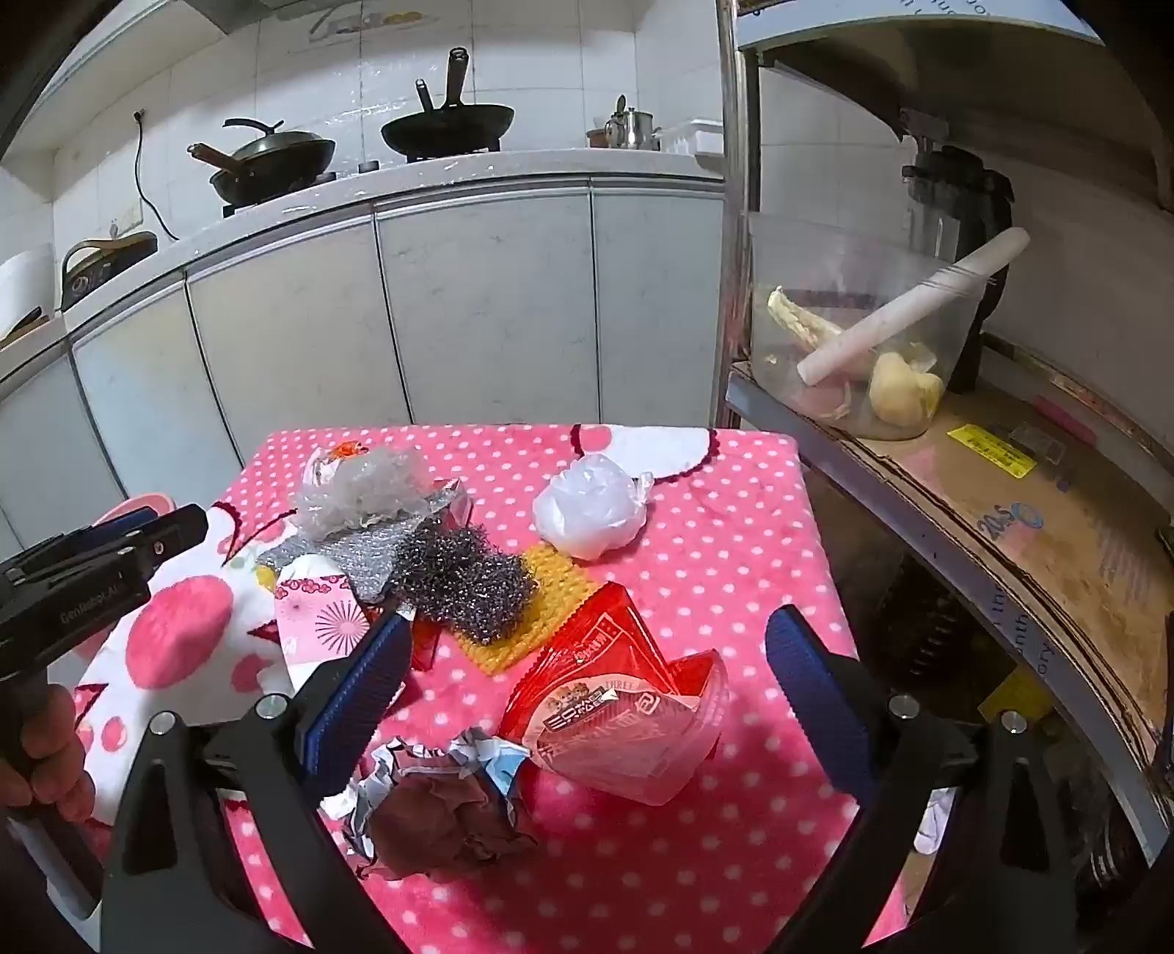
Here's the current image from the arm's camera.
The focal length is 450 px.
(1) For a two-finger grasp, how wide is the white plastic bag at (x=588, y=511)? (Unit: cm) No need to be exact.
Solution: ~6 centimeters.
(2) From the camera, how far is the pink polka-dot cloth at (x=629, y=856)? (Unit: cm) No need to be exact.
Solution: ~13 centimeters.
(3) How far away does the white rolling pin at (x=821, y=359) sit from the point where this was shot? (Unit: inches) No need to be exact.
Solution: ~14 inches.
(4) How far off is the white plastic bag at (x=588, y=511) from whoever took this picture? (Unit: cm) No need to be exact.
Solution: ~24 centimeters.
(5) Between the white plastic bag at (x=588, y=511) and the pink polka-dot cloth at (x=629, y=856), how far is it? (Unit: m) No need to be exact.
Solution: ~0.17 meters.
